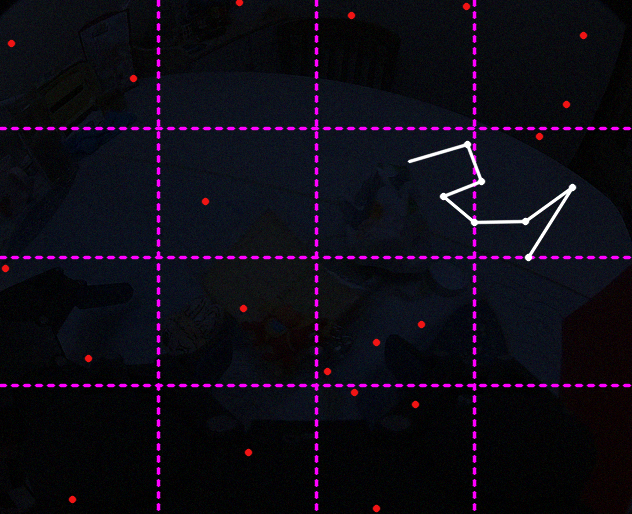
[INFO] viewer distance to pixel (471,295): 23 cm.
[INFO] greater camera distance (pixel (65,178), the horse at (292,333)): Pixel (65,178).
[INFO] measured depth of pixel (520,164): 34 cm.
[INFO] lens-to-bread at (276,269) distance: 20 cm.
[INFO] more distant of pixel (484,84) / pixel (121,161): Pixel (484,84).
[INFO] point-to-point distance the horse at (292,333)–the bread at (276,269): 5 cm.
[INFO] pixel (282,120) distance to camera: 38 cm.
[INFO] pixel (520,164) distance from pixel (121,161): 60 cm.
